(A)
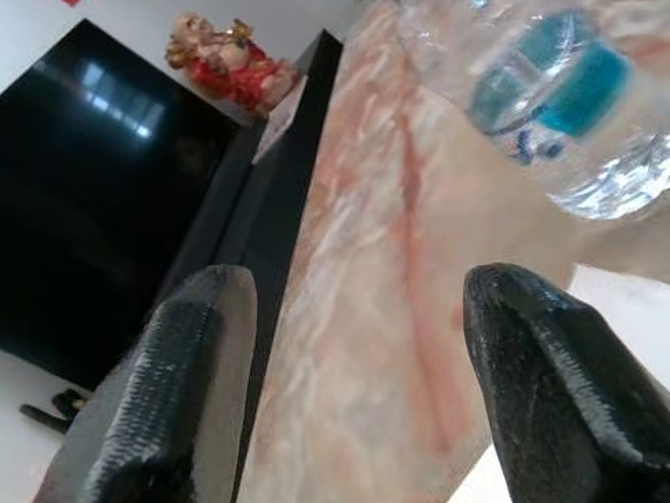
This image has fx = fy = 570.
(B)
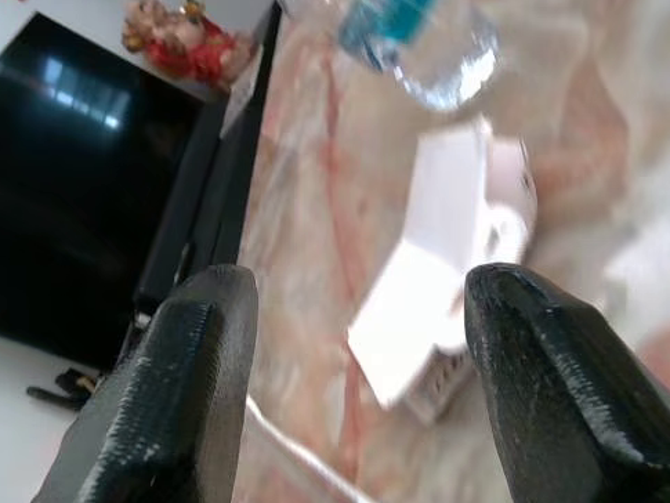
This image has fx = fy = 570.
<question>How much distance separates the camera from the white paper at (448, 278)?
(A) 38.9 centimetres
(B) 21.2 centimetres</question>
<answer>B</answer>
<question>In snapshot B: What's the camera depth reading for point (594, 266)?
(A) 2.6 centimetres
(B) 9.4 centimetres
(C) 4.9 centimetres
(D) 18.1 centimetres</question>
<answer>D</answer>
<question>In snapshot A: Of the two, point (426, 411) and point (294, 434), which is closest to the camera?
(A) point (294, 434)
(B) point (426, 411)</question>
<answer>B</answer>
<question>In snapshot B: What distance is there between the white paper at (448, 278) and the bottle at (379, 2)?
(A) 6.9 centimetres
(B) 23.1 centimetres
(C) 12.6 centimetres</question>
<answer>C</answer>
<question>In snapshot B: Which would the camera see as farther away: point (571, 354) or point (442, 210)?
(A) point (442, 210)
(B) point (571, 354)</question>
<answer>A</answer>
